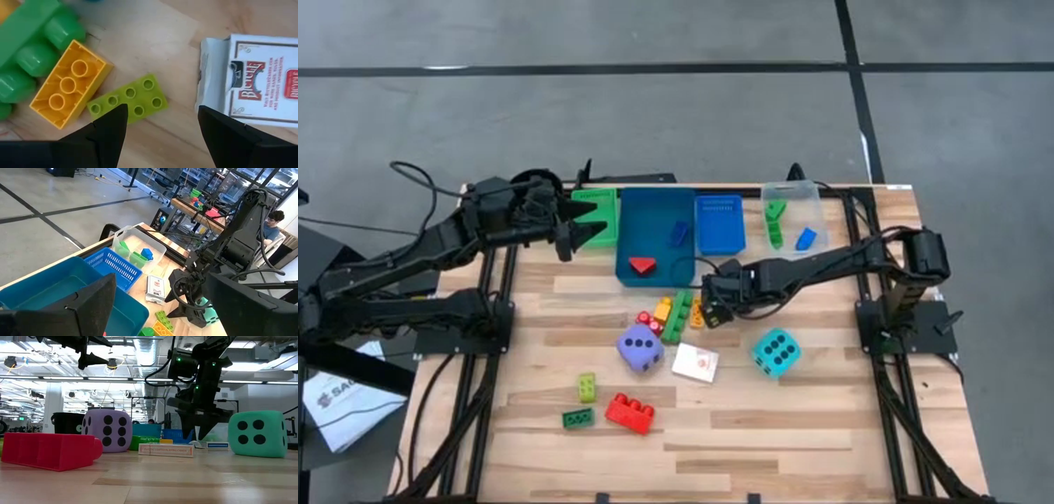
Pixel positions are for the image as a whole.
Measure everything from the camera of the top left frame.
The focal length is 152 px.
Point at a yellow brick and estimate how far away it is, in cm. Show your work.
Pixel: (70, 82)
Edge pixels: (47, 120), (93, 53)
Span in the image = √((93 − 47)² + (120 − 53)²) = 81 px
Physical span ≈ 6.3 cm
Depth = focal length × physical span ÷ span in the image = 152 × 6.3 ÷ 81 = 11.8 cm
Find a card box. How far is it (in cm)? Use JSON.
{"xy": [261, 84], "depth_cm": 11.2}
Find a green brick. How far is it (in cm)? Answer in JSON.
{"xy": [32, 47], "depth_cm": 11.4}
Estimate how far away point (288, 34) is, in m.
0.127
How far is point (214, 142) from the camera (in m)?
0.083
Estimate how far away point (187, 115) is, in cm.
13.5
